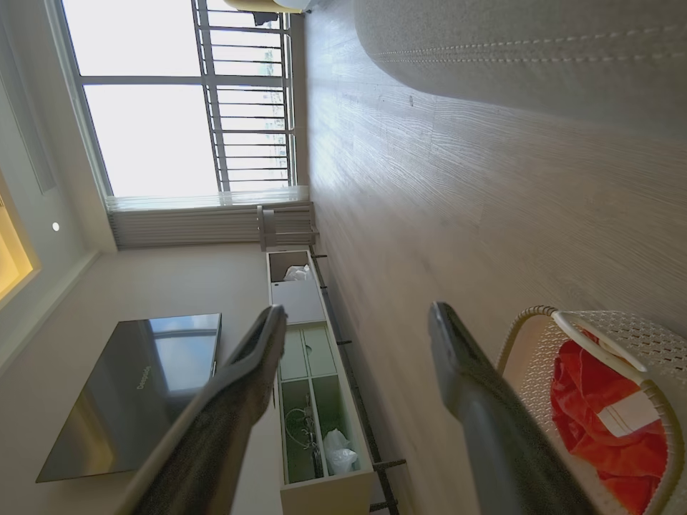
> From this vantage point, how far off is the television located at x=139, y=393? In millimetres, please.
1950 millimetres
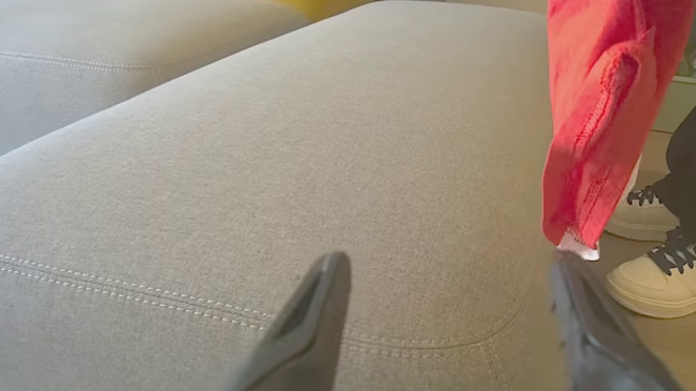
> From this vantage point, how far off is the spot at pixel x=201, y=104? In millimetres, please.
597 millimetres
